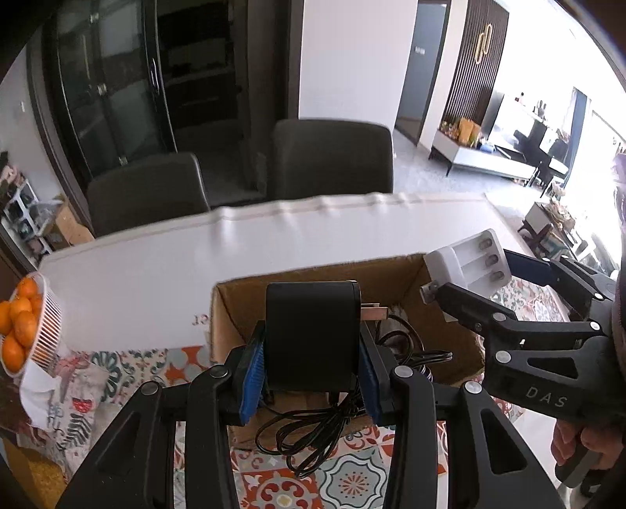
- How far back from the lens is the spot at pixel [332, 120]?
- 59.9 cm
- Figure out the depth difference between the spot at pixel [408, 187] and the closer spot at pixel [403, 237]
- 143.5 cm
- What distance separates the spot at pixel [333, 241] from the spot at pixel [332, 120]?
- 39.5 cm
